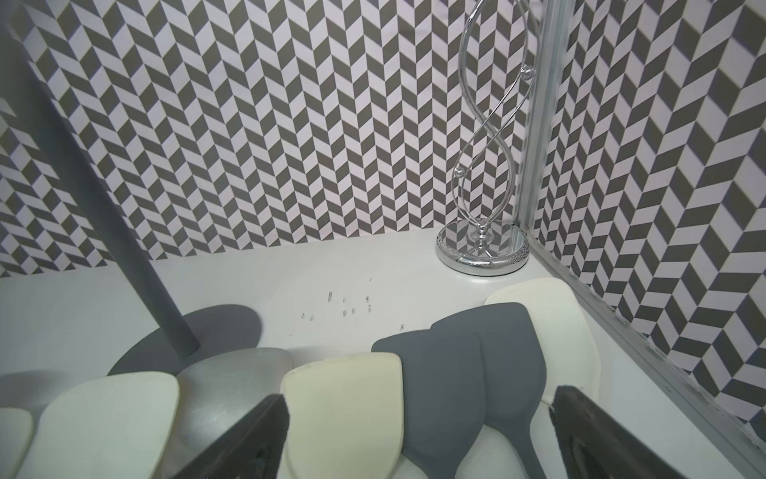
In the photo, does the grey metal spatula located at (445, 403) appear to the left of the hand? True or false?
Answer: False.
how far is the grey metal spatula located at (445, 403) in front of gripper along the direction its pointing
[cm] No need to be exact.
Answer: 7 centimeters.
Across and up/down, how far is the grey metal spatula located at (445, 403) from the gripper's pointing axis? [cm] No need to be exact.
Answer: Right: 3 centimeters and down: 10 centimeters.
